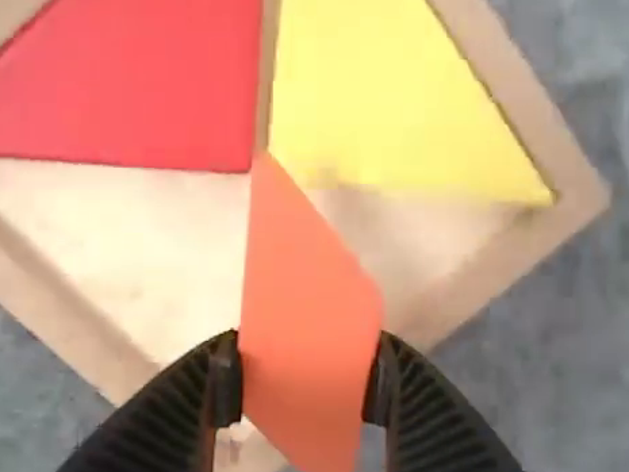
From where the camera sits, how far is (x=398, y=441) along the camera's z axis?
0.314ft

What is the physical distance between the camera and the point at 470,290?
154 millimetres

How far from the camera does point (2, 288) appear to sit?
0.438ft

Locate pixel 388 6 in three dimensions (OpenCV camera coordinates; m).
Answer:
(0.016, -0.049, 0.132)

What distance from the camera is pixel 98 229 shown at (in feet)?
0.460

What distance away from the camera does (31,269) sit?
0.135 m

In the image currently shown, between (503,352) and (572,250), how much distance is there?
3.3 centimetres

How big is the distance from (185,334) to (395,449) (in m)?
0.072

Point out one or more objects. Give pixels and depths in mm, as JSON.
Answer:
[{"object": "orange parallelogram", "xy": [305, 349], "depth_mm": 121}, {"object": "red triangle", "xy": [112, 77], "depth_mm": 127}, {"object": "square wooden tray", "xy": [556, 221], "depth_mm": 152}, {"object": "yellow triangle", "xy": [384, 91], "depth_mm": 137}]

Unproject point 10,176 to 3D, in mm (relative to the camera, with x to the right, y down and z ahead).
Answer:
(-66, -13, 135)

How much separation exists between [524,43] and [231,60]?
2.81 inches

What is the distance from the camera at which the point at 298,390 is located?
12.4 cm

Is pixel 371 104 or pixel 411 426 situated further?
pixel 371 104

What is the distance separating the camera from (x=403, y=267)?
155 mm

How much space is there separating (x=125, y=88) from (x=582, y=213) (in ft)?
0.362

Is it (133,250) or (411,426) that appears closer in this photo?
(411,426)

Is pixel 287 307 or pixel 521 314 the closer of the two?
pixel 287 307

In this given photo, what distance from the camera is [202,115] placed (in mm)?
131
